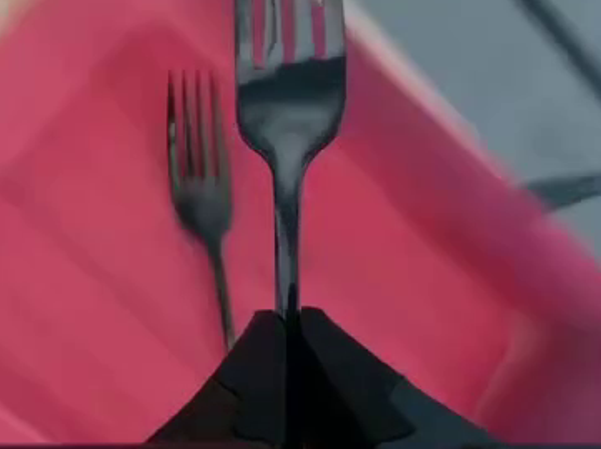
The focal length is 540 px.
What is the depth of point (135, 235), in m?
0.222
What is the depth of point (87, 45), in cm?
22.3
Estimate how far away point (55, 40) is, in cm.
22.0
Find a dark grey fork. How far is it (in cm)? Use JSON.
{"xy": [290, 85], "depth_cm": 11.0}
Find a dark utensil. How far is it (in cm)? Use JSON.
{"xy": [198, 155], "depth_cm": 22.6}
